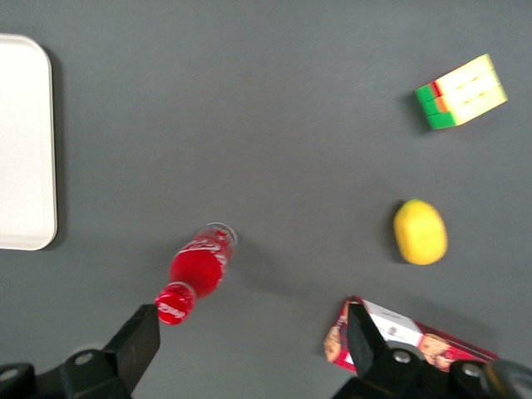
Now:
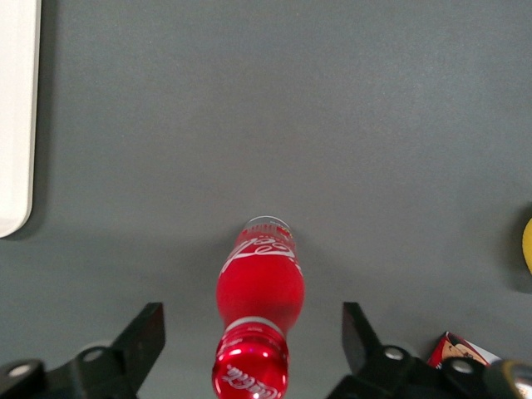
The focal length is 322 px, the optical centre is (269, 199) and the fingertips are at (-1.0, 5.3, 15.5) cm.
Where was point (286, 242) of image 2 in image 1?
[218, 240]
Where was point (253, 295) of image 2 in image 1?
[183, 272]
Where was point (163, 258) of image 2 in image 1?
[147, 254]
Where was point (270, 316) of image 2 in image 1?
[190, 282]
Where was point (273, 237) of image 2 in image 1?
[208, 238]
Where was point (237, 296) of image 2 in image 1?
[174, 272]
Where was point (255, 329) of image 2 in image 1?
[177, 288]
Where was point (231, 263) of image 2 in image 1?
[177, 255]
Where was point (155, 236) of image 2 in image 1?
[141, 239]
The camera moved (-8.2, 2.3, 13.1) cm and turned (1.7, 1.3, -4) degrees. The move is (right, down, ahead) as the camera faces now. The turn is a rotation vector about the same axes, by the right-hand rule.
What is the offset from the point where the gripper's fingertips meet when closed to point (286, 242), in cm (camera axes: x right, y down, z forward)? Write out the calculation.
Same point in image 1: (218, 240)
Lens distortion: small
Without the rotation = (218, 240) rotated by (-1.7, -1.3, 4) degrees = (207, 246)
Shift in x = 207 - 286 = -79 px
Pixels from centre = 207 - 269 = -62 px
Depth = (focal length * move right - pixels from centre * move ahead) / shift = (322 * (-8.2) - (-62) * 13.1) / (-79) = (-2640.4 - (-812.2)) / (-79) = -1828.2 / (-79) = 23.1 cm
Right of the camera = (x - centre x) * depth / focal length = (286 - 269) * 23.1 / 322 = 1.2 cm
Down from the camera = (y - centre y) * depth / focal length = (242 - 199) * 23.1 / 322 = 3.1 cm
From the fingertips = (right, down, depth) - fingertips = (1.2, 3.1, 23.1) - (-1.0, 5.3, 15.5) = (2.2, -2.2, 7.6) cm
Would the fingertips close on that exact spot? no
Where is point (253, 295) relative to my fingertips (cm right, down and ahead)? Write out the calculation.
Same point in image 1: (183, 272)
Lens distortion: small
Without the rotation = (183, 272) rotated by (-1.7, -1.3, 4) degrees = (169, 276)
Shift in x = 169 - 253 = -84 px
Pixels from centre = 169 - 269 = -100 px
Depth = (focal length * move right - pixels from centre * move ahead) / shift = (322 * (-8.2) - (-100) * 13.1) / (-84) = (-2640.4 - (-1310)) / (-84) = -1330.4 / (-84) = 15.8 cm
Right of the camera = (x - centre x) * depth / focal length = (253 - 269) * 15.8 / 322 = -0.8 cm
Down from the camera = (y - centre y) * depth / focal length = (295 - 199) * 15.8 / 322 = 4.7 cm
From the fingertips = (right, down, depth) - fingertips = (-0.8, 4.7, 15.8) - (-1.0, 5.3, 15.5) = (0.2, -0.6, 0.3) cm
Would the fingertips close on that exact spot? yes
